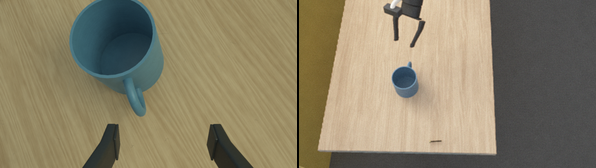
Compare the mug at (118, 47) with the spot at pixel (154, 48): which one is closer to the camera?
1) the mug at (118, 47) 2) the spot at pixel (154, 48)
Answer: 2
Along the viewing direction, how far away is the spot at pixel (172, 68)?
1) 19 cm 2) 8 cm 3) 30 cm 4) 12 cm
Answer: 3
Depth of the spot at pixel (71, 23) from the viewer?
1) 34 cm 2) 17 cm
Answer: 1
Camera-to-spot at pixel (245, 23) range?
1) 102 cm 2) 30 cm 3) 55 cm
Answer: 2
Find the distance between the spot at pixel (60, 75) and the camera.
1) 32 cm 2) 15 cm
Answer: 1
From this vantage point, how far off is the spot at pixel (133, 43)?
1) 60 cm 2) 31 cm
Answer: 2
